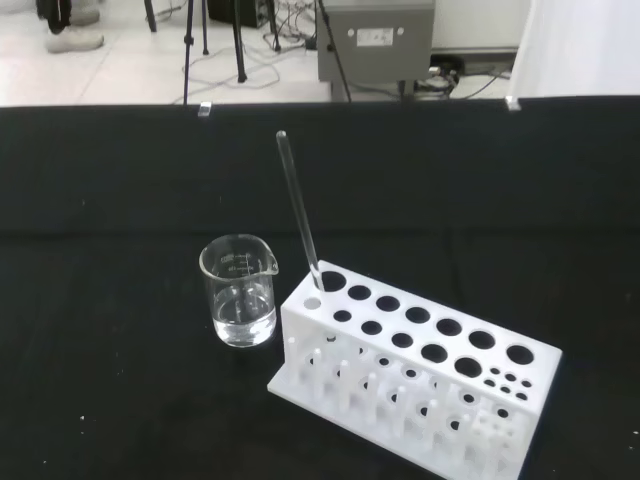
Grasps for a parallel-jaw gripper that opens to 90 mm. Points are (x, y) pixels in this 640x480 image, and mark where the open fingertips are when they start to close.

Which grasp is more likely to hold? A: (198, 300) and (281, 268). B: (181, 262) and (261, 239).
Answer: A

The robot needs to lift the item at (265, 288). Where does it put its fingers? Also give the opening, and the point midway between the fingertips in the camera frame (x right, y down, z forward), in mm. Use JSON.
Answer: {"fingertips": [[195, 287], [279, 267]], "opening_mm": 83, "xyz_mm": [-83, 36, 599]}

